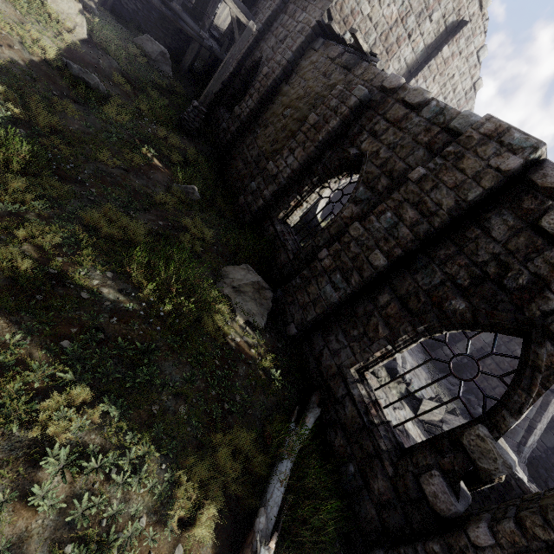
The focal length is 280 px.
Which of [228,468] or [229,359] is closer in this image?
[228,468]

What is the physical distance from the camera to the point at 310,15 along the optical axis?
10859mm

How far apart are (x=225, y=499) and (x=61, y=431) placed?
7.25ft

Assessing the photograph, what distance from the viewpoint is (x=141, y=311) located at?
4.63 metres

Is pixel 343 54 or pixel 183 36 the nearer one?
pixel 343 54

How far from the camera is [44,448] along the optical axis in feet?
9.06

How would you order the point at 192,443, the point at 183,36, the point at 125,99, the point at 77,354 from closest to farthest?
the point at 77,354
the point at 192,443
the point at 125,99
the point at 183,36

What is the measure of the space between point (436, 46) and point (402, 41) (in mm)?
1885

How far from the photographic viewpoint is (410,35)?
11875mm

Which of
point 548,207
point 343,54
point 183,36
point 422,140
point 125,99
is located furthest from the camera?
point 183,36

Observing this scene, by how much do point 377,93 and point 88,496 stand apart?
32.7 ft

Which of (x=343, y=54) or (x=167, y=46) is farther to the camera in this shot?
(x=167, y=46)

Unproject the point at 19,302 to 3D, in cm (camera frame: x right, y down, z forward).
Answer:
(-328, 33, 353)

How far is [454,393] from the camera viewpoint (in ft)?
48.7

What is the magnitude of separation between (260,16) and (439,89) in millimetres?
9822

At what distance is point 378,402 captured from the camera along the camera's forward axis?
5617 mm

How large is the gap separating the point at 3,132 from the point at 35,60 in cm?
432

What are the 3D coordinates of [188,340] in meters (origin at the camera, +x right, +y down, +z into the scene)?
(-1.56, 1.12, 4.87)

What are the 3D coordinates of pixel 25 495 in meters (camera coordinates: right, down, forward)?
(-2.26, 1.96, 2.49)

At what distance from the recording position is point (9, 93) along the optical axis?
6.53 metres

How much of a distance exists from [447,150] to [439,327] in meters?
3.51

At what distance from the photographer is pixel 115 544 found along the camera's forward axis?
2.63 meters

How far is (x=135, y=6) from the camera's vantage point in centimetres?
1516
